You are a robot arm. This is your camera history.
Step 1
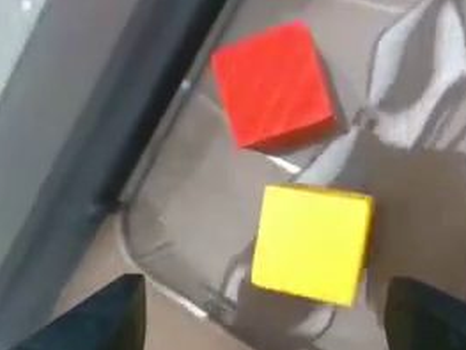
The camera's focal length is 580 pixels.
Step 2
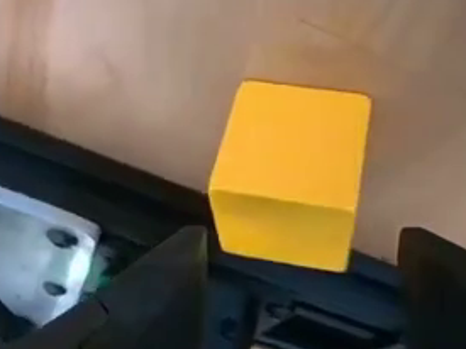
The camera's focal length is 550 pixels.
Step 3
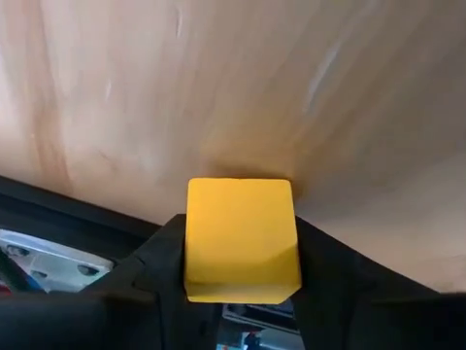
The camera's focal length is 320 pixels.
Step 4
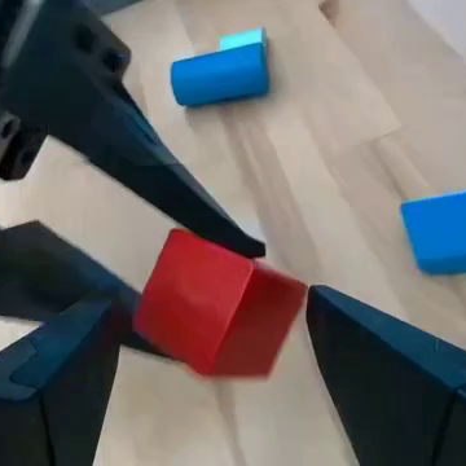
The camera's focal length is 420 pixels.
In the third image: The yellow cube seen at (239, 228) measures 3.0 centimetres across.
